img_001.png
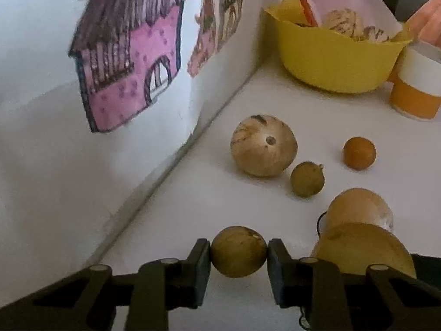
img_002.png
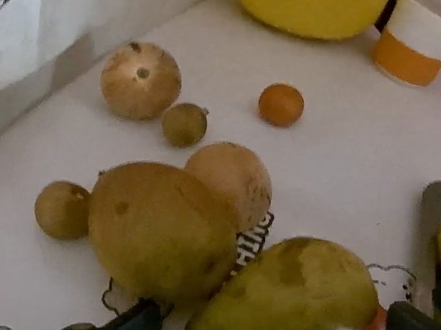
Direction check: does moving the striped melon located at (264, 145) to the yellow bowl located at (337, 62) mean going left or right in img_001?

Right.

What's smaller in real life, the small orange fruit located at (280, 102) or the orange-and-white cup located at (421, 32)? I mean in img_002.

The small orange fruit.

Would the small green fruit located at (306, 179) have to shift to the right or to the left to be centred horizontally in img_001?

Left.

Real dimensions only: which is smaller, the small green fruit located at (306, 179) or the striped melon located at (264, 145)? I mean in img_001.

The small green fruit.

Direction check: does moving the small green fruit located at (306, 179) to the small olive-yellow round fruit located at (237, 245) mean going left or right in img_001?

Left.

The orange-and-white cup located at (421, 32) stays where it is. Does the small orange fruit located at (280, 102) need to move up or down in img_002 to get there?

Up.

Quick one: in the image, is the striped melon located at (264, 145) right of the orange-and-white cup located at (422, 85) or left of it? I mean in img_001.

Left.

